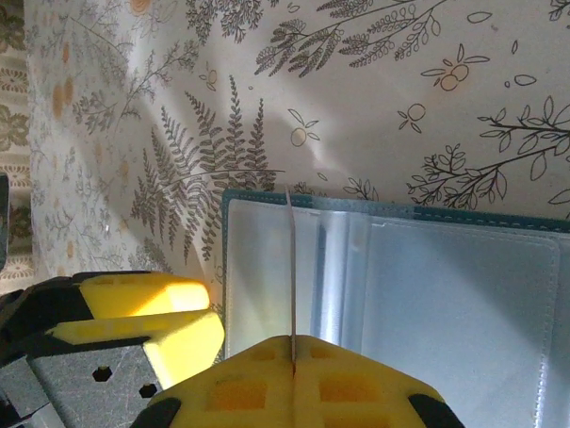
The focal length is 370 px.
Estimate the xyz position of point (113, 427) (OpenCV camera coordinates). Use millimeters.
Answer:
(-61, 75, 129)

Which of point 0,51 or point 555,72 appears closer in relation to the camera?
point 555,72

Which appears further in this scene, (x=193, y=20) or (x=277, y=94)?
(x=193, y=20)

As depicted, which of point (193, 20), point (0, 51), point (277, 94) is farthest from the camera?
point (0, 51)

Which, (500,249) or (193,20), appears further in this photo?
(193,20)

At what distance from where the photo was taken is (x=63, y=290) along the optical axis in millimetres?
178

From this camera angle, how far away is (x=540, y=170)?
96 millimetres

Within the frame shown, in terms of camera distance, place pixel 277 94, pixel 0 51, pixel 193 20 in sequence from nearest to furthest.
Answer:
1. pixel 277 94
2. pixel 193 20
3. pixel 0 51

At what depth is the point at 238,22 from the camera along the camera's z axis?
0.591 feet

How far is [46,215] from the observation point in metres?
0.46

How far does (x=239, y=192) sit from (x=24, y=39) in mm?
576

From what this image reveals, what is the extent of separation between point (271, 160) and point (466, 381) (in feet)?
0.37

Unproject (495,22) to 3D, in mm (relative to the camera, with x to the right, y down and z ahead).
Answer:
(59, -54, 102)

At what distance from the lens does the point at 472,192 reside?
0.354 ft

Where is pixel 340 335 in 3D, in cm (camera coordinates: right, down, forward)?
(2.0, 4.3, 13.2)

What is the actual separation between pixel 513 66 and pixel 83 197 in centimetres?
36.1

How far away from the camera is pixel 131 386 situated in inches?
5.08

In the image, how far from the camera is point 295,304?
138 millimetres

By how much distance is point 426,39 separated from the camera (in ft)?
0.38

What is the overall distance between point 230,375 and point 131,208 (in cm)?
23.3

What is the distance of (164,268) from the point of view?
244 millimetres

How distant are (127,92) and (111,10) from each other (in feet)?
0.24

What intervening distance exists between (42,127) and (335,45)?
44.1cm
